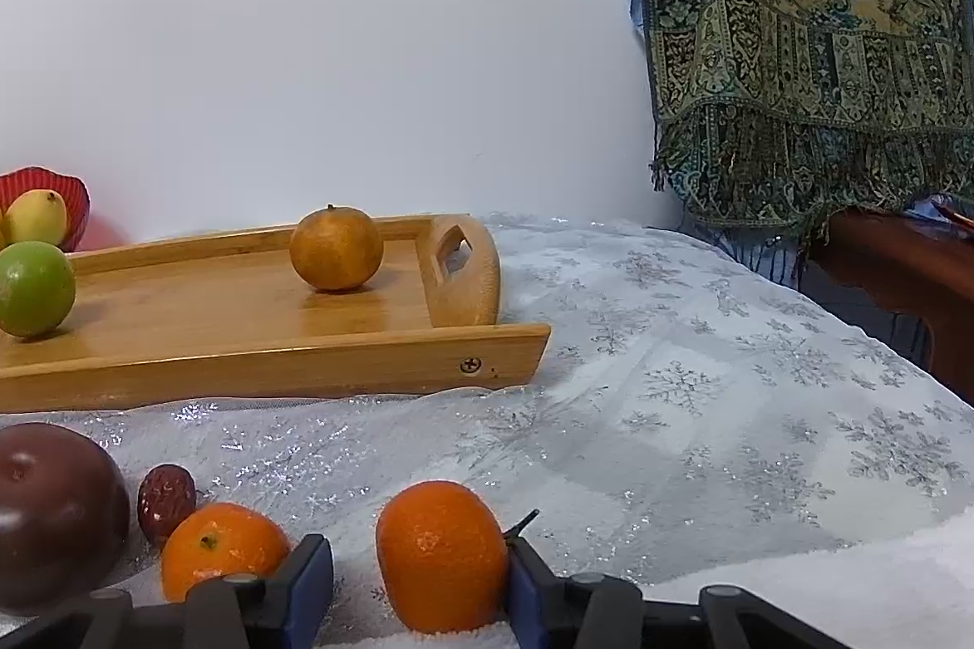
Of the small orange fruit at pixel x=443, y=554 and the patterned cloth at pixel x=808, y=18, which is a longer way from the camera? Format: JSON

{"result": "patterned cloth"}

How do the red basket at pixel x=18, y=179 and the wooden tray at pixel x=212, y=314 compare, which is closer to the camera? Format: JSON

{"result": "wooden tray"}

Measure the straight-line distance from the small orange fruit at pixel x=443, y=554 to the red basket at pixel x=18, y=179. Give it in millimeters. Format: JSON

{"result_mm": 803}

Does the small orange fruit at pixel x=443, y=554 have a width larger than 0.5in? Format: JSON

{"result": true}

